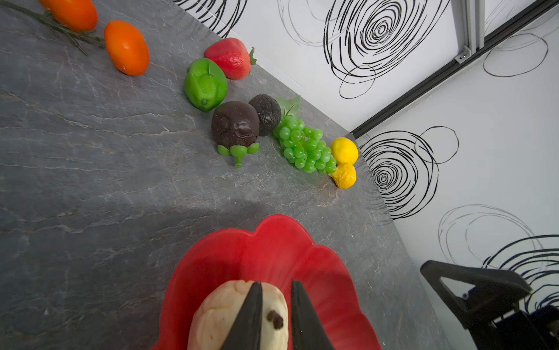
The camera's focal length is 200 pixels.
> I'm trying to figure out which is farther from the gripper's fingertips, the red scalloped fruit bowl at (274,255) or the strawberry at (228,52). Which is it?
the strawberry
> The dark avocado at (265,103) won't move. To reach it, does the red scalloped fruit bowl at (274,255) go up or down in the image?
up
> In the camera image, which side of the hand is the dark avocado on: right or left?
left
